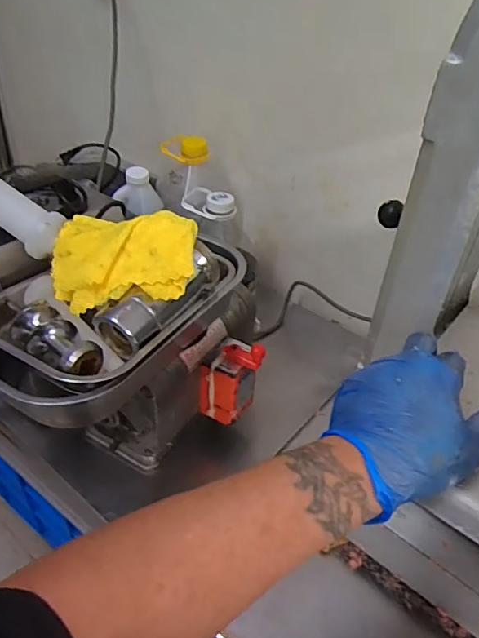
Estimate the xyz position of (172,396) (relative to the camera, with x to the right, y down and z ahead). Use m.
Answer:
(-0.095, 0.110, 0.717)

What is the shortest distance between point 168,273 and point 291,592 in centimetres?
43.7

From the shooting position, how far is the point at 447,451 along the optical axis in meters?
0.32

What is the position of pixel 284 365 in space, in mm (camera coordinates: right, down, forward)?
(91, 95, 1024)

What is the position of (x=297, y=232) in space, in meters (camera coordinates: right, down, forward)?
(0.121, -0.179, 1.052)

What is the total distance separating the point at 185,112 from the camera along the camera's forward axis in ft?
3.64

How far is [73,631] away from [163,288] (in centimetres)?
37.6

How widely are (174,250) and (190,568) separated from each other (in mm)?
388

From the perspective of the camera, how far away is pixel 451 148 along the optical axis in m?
0.40

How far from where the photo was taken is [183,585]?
293mm

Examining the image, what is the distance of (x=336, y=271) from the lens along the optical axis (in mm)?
1008

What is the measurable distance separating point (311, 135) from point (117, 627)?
888mm

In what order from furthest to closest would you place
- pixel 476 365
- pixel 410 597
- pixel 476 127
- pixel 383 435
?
pixel 410 597, pixel 476 365, pixel 476 127, pixel 383 435

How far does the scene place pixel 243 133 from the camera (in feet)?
3.48

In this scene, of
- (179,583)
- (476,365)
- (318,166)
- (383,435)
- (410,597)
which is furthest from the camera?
(318,166)

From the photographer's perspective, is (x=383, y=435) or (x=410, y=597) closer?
(x=383, y=435)

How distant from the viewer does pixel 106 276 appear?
1.936ft

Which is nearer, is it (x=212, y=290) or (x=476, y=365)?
(x=476, y=365)

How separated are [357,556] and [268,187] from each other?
71.8 centimetres

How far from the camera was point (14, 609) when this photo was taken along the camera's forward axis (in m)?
0.28

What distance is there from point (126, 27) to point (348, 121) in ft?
1.63

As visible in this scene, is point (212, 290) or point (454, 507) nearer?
point (454, 507)

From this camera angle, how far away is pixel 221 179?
43.66 inches
